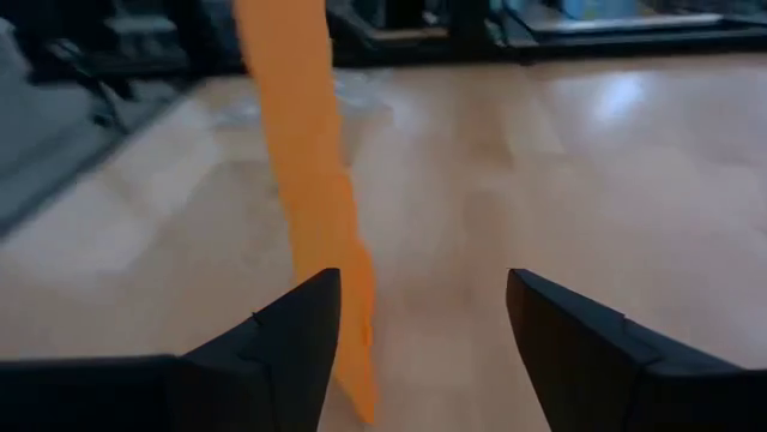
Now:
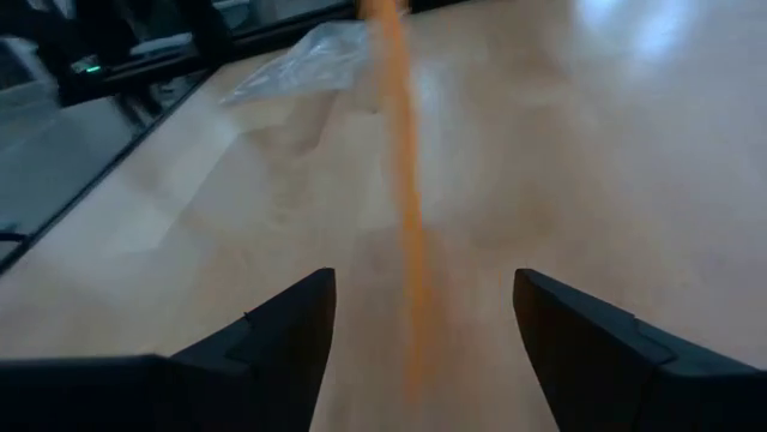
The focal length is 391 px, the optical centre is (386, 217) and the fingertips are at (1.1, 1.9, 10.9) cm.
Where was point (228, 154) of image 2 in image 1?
[210, 178]
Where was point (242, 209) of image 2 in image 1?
[218, 242]
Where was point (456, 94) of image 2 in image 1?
[416, 162]
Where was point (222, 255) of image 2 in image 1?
[197, 283]
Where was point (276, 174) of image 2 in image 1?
[252, 213]
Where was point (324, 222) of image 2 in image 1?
[289, 270]
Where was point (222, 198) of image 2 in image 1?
[199, 227]
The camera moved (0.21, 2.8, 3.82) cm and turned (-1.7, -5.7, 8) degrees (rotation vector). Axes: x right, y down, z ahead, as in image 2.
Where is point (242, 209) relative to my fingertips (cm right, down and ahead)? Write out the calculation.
In image 1: (218, 242)
Lens distortion: small
With the camera's turn undone = (218, 242) rotated by (1.7, 5.7, -8) degrees = (267, 249)
Parallax in y = 249 - 209 = 40 px
Pixels from centre = 249 - 217 = 32 px
Depth = (focal length * move down - pixels from centre * move ahead) / parallax = (391 * 2.8 - 32 * 3.82) / 40 = (1094.8 - 122.24) / 40 = 972.56 / 40 = 24.3 cm
Right of the camera = (x - centre x) * depth / focal length = (242 - 386) * 24.3 / 391 = -8.9 cm
Down from the camera = (y - centre y) * depth / focal length = (209 - 217) * 24.3 / 391 = -0.5 cm
Offset = (right, down, depth) - fingertips = (-8.9, -0.5, 24.3) - (1.1, 1.9, 10.9) = (-10.0, -2.4, 13.4) cm
Between the fingers? no
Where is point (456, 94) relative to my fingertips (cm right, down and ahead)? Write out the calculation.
In image 1: (416, 162)
Lens distortion: small
With the camera's turn undone = (416, 162) rotated by (1.7, 5.7, -8) degrees = (447, 143)
Parallax in y = 143 - 94 = 49 px
Pixels from centre = 143 - 217 = -74 px
Depth = (focal length * move down - pixels from centre * move ahead) / parallax = (391 * 2.8 - (-74) * 3.82) / 49 = (1094.8 - (-282.68)) / 49 = 1377.48 / 49 = 28.1 cm
Right of the camera = (x - centre x) * depth / focal length = (456 - 386) * 28.1 / 391 = 5.0 cm
Down from the camera = (y - centre y) * depth / focal length = (94 - 217) * 28.1 / 391 = -8.8 cm
Offset = (right, down, depth) - fingertips = (5.0, -8.8, 28.1) - (1.1, 1.9, 10.9) = (3.9, -10.7, 17.2) cm
Between the fingers? no
